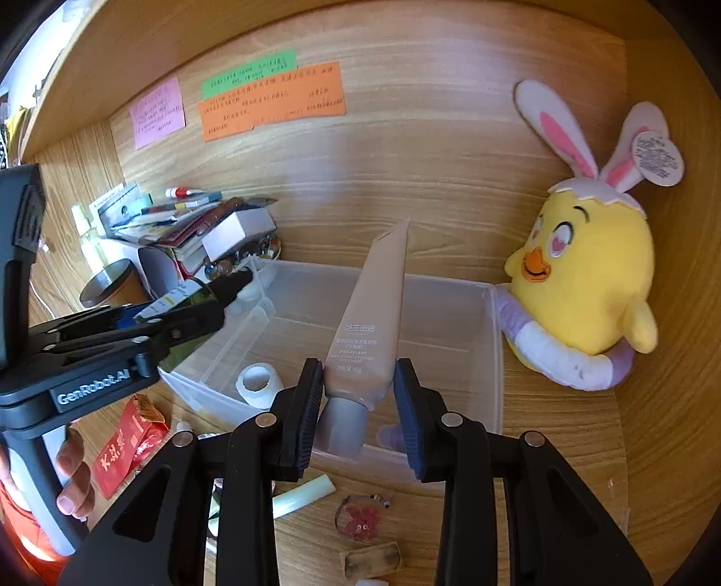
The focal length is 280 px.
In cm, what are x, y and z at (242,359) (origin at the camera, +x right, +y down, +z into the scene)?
(-12.2, 6.5, 28.2)

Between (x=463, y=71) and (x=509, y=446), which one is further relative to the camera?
(x=463, y=71)

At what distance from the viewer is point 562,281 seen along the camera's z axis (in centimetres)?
16.2

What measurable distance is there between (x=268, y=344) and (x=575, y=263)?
0.989 ft

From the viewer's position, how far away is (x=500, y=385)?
150 millimetres

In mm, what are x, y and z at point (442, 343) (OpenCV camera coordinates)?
(88, 44, 269)

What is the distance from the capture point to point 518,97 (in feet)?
0.58

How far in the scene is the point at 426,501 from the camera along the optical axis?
0.523 feet

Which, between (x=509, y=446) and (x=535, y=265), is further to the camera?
(x=535, y=265)

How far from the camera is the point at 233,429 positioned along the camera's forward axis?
218mm

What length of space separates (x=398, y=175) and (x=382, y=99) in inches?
3.45

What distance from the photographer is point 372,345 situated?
12.4 centimetres

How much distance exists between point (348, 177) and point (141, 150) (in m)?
0.39

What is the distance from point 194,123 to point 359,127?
241mm

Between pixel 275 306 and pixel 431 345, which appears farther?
pixel 275 306

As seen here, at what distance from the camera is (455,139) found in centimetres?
23.7

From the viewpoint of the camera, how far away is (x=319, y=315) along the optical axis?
31.1 cm

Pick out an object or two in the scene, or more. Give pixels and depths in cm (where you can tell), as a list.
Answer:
- red packet [126,446]
- yellow chick plush [581,280]: 14.7 cm
- beige cream tube [376,311]: 13.7 cm
- white tape roll [259,383]: 22.8 cm
